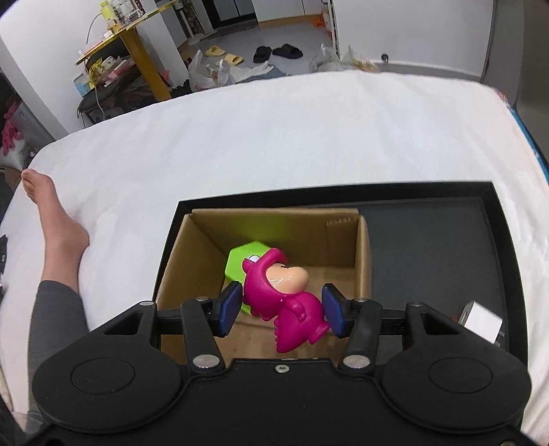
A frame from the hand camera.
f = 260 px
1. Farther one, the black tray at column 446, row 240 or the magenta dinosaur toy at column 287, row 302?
black tray
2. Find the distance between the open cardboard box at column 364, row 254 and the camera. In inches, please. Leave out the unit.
6
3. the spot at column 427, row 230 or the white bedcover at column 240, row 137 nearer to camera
spot at column 427, row 230
